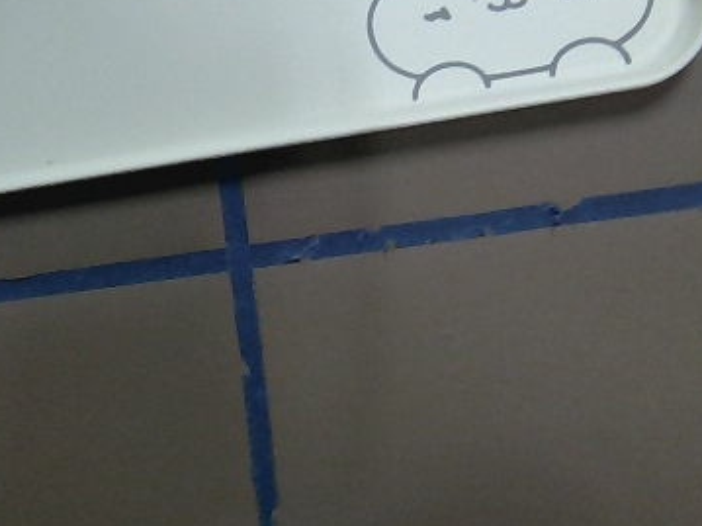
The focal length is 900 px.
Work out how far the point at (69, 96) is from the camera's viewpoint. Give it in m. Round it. 0.37 metres.
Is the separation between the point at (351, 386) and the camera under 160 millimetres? No.
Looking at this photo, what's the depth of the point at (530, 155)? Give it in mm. 363 millimetres.
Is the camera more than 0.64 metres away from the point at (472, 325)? No.
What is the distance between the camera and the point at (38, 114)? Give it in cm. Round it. 37 centimetres.
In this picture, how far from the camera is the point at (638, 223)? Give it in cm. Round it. 36 centimetres.
